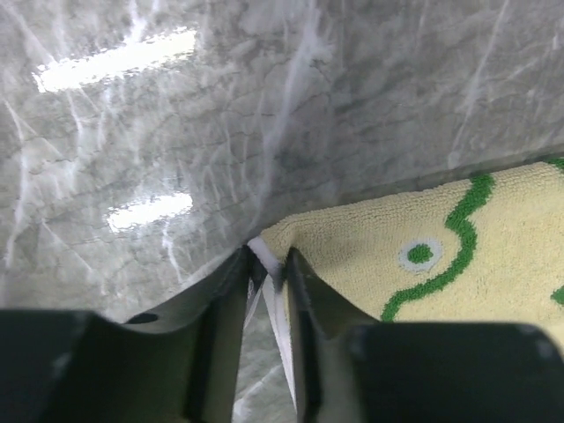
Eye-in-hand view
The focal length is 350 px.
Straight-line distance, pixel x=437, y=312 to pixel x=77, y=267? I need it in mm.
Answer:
Approximately 171 mm.
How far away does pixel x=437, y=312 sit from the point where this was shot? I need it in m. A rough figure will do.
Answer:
Estimated at 0.17 m.
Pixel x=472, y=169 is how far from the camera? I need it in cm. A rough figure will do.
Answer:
15 cm from the camera.
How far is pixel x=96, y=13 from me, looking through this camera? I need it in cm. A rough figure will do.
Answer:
The depth is 11 cm.
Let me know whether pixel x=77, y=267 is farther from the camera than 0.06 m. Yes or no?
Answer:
Yes
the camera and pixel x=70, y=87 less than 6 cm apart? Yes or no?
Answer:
No
